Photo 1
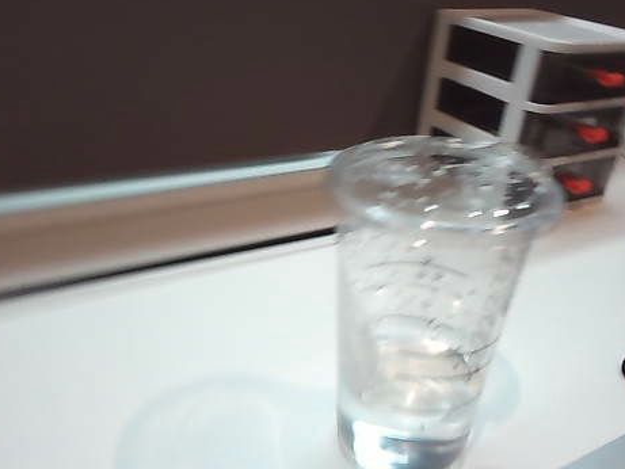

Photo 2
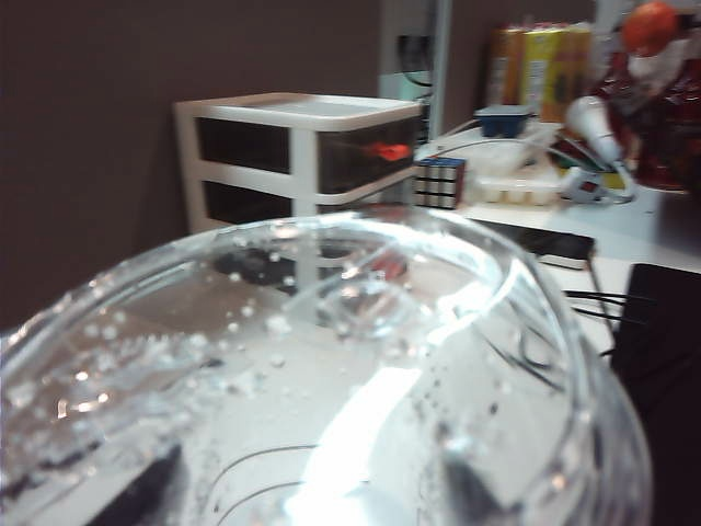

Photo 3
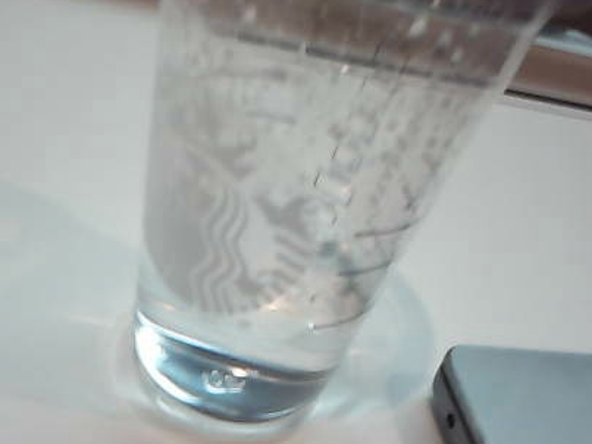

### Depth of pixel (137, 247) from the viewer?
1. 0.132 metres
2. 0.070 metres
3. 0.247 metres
3

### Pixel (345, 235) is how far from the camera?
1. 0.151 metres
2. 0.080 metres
1

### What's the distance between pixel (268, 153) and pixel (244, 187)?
0.010 metres

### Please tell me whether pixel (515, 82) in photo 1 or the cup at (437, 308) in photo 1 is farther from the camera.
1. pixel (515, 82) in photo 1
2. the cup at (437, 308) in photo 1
1

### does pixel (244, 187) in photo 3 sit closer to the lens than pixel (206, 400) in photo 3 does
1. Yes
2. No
1

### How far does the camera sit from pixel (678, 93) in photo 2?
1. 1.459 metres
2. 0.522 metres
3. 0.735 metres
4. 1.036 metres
3

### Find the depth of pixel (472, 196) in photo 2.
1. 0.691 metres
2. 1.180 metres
1

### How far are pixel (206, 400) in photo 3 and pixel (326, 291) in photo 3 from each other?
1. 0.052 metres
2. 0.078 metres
1

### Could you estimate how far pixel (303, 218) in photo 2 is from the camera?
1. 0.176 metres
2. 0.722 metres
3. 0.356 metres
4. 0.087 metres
3

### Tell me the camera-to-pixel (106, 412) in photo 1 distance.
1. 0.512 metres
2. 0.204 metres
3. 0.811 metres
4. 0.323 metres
4

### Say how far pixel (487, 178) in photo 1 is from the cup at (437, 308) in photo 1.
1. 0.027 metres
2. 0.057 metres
2

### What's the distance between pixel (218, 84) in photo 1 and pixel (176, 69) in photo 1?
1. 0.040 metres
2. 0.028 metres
1

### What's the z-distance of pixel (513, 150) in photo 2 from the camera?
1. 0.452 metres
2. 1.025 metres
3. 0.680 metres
3

